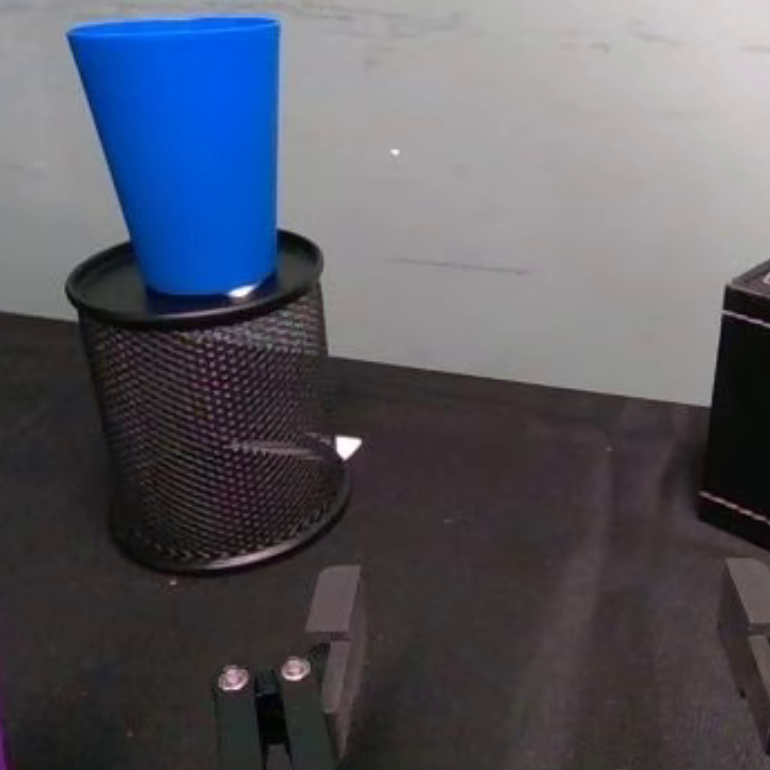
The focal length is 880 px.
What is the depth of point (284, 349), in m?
0.29
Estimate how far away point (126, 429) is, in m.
0.29
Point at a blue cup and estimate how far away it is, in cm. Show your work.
Position in the image: (179, 90)
Opposite edges: (106, 155), (275, 155)
Span in pixels = 275 - 106 = 169 px
True span ≈ 5.1 cm
Distance = focal length × true span / span in pixels = 880 × 5.1 / 169 = 26.6 cm
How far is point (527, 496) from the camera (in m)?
0.34
